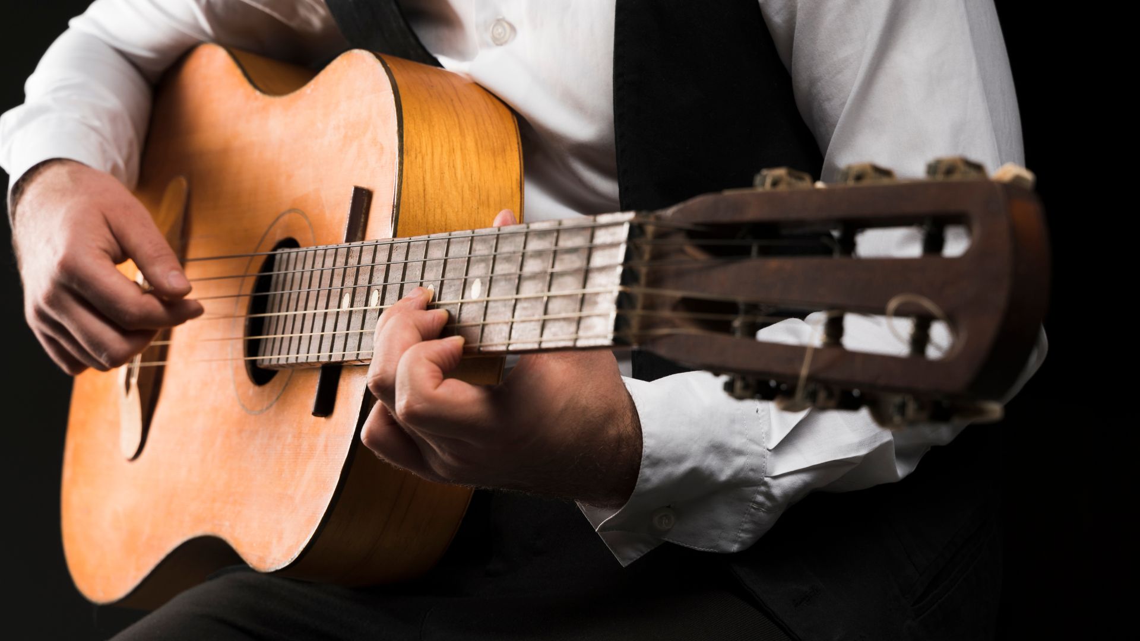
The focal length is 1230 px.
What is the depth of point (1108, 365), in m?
0.81
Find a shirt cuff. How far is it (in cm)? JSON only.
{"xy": [690, 467], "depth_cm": 62.5}
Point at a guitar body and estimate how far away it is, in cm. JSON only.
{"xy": [208, 396], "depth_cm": 79.5}
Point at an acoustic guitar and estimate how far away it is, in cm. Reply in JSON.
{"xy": [417, 216], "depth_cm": 68.6}
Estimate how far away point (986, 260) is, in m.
0.43
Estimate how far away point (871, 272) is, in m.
0.45
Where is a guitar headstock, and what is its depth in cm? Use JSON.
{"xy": [844, 282], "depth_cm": 45.7}
